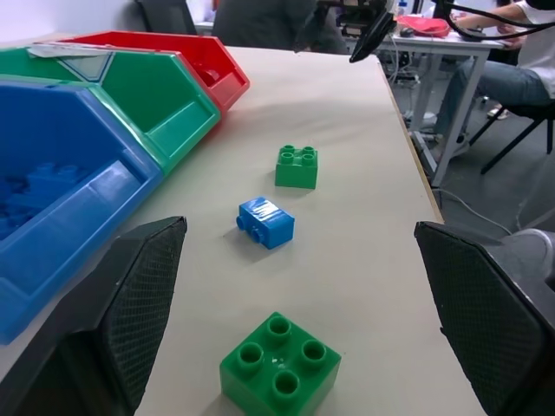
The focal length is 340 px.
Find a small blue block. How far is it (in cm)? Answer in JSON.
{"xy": [266, 223], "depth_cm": 19.9}
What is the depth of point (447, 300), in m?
0.083
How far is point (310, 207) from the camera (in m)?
0.250
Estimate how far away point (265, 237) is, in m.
0.202
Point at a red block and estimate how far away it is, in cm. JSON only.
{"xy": [203, 54], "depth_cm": 40.4}
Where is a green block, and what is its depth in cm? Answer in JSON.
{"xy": [280, 373], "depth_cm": 11.5}
